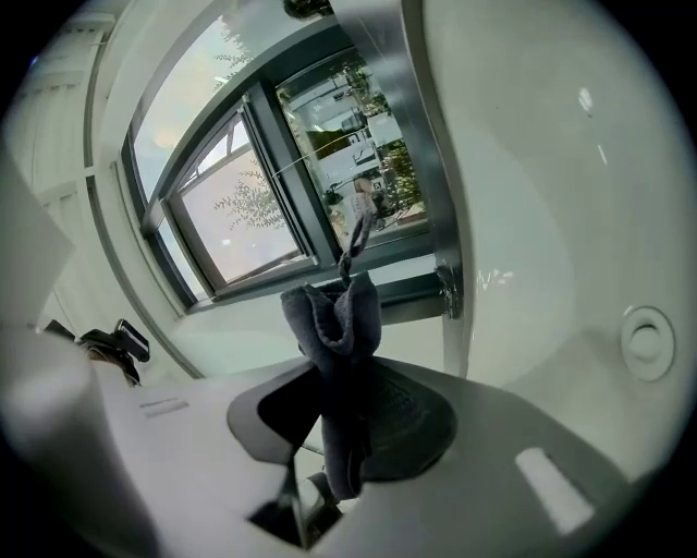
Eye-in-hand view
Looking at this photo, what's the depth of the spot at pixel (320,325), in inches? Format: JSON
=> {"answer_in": 3.6}
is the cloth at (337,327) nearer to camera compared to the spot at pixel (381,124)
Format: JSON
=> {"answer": true}
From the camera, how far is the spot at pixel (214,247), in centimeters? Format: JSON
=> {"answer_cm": 79.5}
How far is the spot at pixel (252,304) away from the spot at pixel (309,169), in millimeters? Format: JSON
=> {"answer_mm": 590}
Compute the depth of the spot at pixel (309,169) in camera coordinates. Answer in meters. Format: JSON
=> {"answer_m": 0.529}
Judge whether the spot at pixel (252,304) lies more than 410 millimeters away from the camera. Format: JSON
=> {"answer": true}
